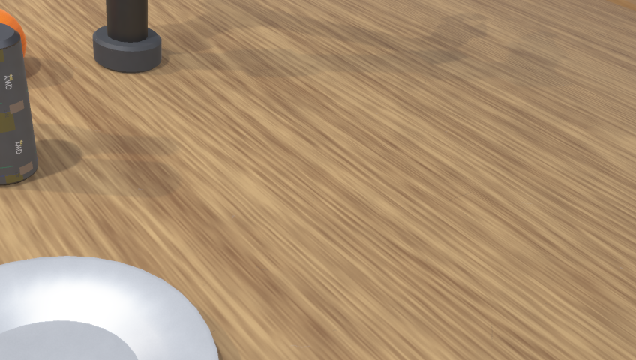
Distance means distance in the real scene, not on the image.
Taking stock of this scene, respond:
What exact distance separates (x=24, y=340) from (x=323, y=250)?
0.242m

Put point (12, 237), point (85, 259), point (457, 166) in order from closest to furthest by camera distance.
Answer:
point (85, 259)
point (12, 237)
point (457, 166)

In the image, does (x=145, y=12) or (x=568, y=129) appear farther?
(x=568, y=129)

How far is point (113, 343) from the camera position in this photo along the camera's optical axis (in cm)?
38.0

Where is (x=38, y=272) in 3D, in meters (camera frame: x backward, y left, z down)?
(-0.401, 0.201, 0.067)

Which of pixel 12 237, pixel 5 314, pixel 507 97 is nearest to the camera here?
pixel 5 314

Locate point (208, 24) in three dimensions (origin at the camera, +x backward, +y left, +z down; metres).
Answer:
(-0.886, 0.173, -0.247)

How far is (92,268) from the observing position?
0.412 m

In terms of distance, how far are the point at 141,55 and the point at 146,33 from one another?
0.120ft

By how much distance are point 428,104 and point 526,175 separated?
179 millimetres

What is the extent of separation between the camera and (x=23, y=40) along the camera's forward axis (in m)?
0.635

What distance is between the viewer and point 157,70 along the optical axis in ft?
2.382

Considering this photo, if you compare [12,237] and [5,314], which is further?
[12,237]

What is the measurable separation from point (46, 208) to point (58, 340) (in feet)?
0.490

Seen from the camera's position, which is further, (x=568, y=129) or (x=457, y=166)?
(x=568, y=129)

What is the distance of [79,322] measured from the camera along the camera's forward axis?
0.389m

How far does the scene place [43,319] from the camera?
386mm

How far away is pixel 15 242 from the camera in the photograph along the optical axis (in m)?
0.444

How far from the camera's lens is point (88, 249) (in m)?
0.451

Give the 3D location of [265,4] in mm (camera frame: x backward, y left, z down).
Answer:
(-1011, 96, -319)

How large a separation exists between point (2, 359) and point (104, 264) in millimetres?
89

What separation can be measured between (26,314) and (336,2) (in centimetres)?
86.4

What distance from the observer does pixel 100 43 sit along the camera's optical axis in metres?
0.689
